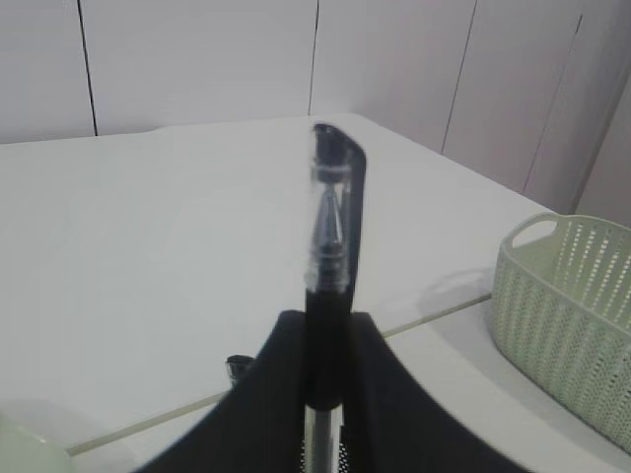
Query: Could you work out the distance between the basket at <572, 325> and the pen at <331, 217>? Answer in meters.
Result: 0.294 m
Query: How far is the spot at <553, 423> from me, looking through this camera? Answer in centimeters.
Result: 35.0 cm
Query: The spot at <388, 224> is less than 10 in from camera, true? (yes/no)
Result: no
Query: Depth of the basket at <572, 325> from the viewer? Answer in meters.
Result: 0.334 m
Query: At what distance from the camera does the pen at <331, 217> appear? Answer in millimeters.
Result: 106 mm
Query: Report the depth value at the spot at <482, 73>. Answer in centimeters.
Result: 116.0 cm
